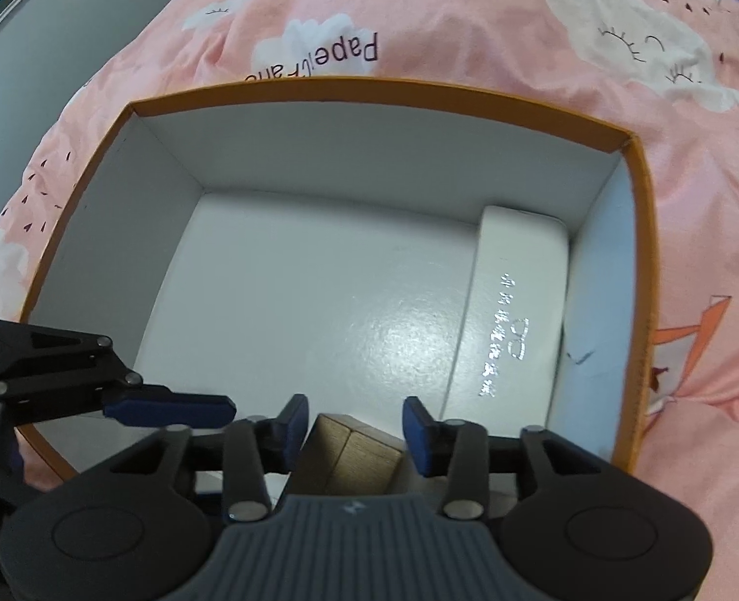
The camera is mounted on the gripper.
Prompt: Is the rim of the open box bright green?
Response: No, it's orange-brown.

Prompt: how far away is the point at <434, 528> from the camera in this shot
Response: That's 0.049 m.

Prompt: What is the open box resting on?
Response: It is resting on pink fabric printed with white clouds and other cartoon designs.

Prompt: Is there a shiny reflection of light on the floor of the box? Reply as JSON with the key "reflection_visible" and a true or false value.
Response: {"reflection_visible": true}

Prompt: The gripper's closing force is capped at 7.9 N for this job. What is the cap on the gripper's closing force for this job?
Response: The closing force is capped at 7.9 N.

